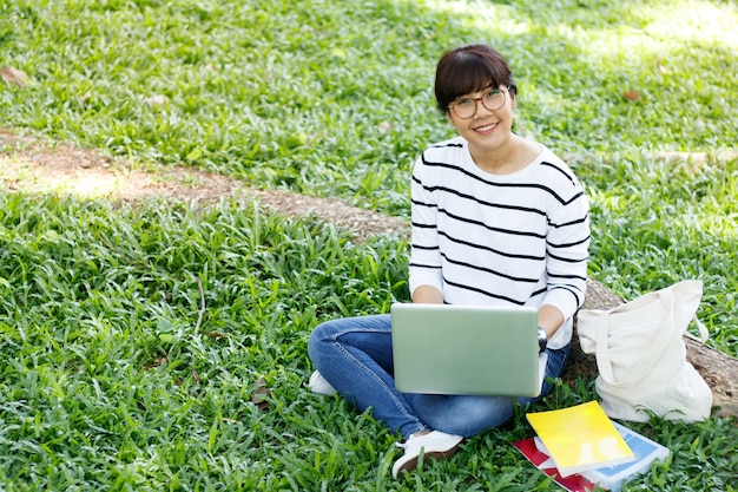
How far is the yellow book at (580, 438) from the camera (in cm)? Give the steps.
Edges: (526, 414), (634, 458)
True size ≈ 35.1 cm
Size in pixels = √((634 − 526)² + (458 − 414)²) = 117 px
Focal length ≈ 930 px
Depth = focal length × true size / size in pixels = 930 × 35.1 / 117 = 279.0 cm
